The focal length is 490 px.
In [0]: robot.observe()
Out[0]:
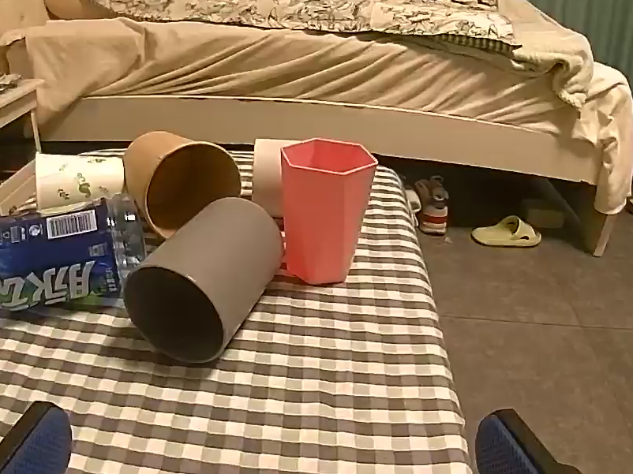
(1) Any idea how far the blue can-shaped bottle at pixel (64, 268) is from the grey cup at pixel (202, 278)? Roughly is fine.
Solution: 107 millimeters
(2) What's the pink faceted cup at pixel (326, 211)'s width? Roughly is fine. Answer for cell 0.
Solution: 58 millimeters
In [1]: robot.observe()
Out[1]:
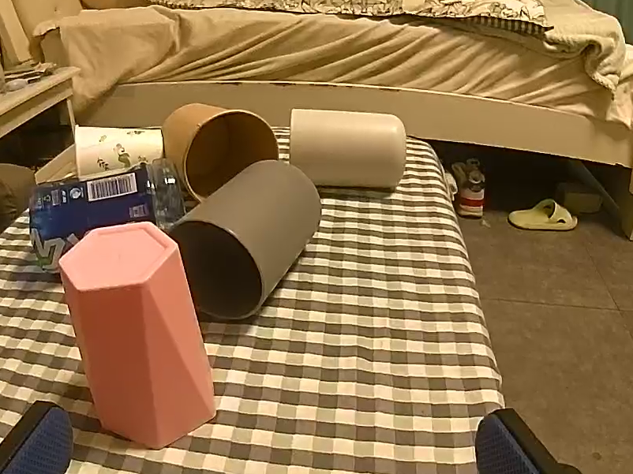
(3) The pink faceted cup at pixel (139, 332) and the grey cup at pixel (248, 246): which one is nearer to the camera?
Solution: the pink faceted cup
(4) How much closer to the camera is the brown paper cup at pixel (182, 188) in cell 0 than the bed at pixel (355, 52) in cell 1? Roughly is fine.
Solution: 738 millimeters
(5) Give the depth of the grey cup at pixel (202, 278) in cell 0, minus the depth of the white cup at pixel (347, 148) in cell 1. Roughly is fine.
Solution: -147 millimeters
